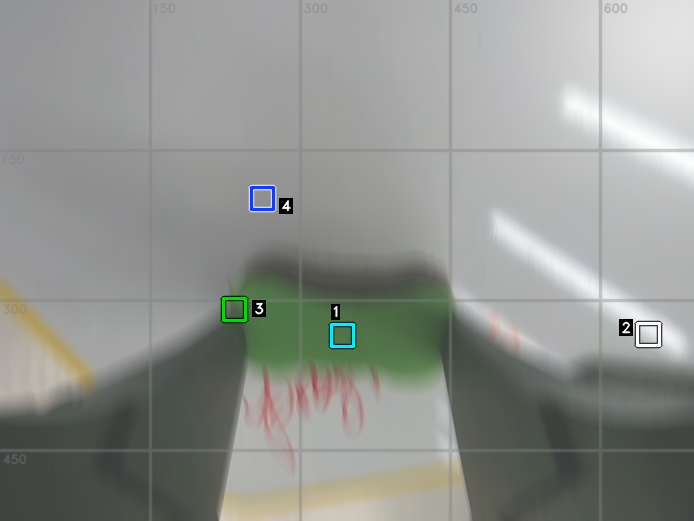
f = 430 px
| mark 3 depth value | 0.136 m |
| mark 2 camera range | 0.165 m |
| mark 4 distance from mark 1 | 0.051 m |
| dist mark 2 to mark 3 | 0.157 m |
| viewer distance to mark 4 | 0.137 m |
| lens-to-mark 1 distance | 0.139 m |
